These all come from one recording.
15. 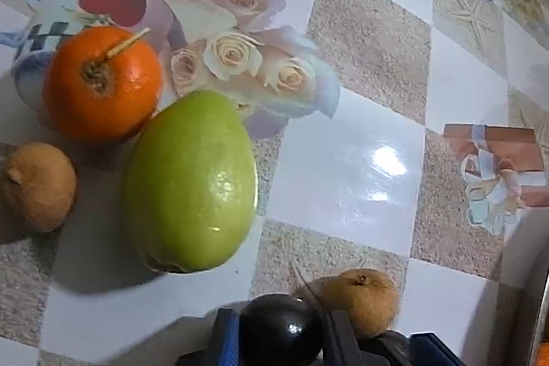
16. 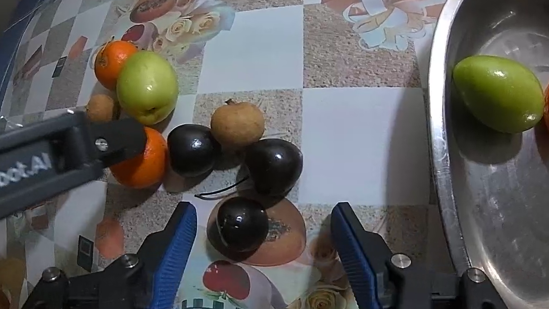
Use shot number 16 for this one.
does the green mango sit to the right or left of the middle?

right

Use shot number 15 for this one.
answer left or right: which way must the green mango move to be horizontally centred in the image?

right

